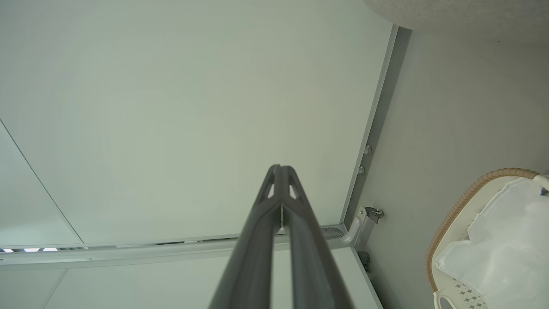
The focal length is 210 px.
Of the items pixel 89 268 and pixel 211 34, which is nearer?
pixel 211 34

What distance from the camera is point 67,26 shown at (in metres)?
0.458

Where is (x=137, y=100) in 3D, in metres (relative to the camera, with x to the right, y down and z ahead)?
(-0.375, -0.145, 0.567)

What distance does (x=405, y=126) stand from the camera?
0.659 m

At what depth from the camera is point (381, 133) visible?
2.543 ft

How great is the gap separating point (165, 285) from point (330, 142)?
29.73 inches

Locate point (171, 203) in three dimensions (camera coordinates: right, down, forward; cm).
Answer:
(-36.8, 18.0, 75.0)

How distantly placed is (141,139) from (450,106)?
0.849m

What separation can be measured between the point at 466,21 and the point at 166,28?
1.867 feet

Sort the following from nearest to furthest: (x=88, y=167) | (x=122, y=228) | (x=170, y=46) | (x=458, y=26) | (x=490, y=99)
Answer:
(x=458, y=26), (x=490, y=99), (x=170, y=46), (x=88, y=167), (x=122, y=228)

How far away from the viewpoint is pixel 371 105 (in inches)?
26.04

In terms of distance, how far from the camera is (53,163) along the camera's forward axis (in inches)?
23.62

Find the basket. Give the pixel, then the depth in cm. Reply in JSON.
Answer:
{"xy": [447, 219], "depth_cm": 34.9}

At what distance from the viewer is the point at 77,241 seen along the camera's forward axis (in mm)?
766

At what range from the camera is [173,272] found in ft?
2.454

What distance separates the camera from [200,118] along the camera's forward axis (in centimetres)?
62.1

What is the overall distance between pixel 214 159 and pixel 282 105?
0.287 metres

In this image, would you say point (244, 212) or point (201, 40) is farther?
point (244, 212)
